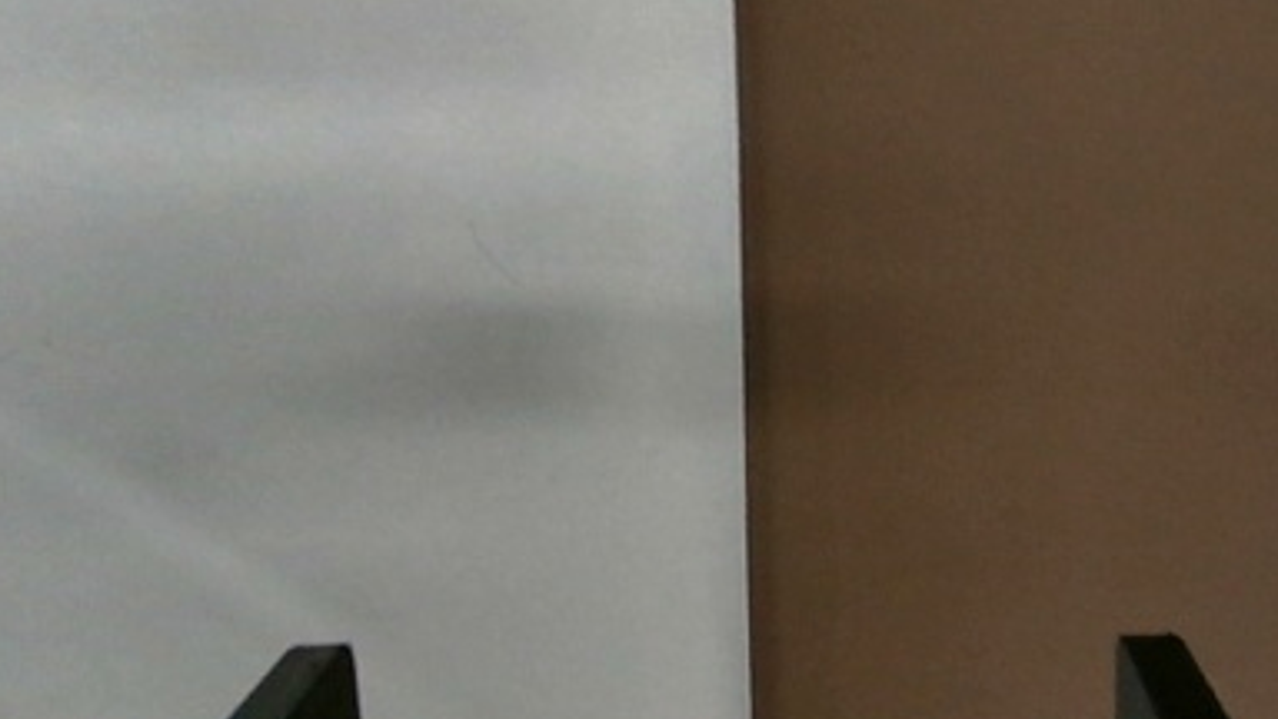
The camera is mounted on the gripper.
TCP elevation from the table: 18.2cm.
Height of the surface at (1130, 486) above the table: 0.0cm.
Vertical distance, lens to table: 32.5cm.
